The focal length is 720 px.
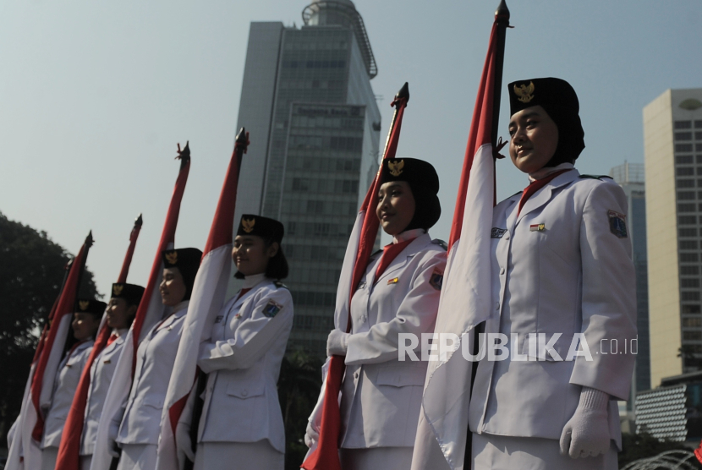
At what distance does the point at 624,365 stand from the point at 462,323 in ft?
2.45

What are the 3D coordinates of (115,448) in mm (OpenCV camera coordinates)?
(-2060, 1868, 6332)

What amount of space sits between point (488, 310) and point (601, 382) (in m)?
0.65

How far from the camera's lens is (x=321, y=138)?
7762 centimetres

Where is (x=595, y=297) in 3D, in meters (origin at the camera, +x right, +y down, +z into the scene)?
(1.01, 0.26, 2.99)

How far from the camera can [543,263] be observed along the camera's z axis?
10.5ft

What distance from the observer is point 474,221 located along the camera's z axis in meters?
3.64

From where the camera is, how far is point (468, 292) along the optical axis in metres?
3.39

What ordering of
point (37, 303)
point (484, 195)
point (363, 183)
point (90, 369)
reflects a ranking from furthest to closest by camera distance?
point (363, 183) > point (37, 303) > point (90, 369) > point (484, 195)

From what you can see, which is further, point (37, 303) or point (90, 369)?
point (37, 303)

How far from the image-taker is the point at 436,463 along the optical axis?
130 inches

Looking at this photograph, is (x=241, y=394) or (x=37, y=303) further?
(x=37, y=303)

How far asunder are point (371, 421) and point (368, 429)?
0.05 meters

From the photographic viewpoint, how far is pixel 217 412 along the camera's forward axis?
5.31 metres

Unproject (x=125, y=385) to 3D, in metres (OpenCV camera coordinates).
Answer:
(-2.12, 1.41, 6.79)

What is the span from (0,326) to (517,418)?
27807 millimetres

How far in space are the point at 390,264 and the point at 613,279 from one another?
5.98 feet

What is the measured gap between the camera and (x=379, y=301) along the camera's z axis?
14.5 ft

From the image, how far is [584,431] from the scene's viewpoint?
107 inches

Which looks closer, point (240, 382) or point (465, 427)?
point (465, 427)

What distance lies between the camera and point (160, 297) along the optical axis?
291 inches

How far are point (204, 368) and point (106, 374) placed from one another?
99.0 inches

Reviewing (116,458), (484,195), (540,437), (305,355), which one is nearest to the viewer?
(540,437)
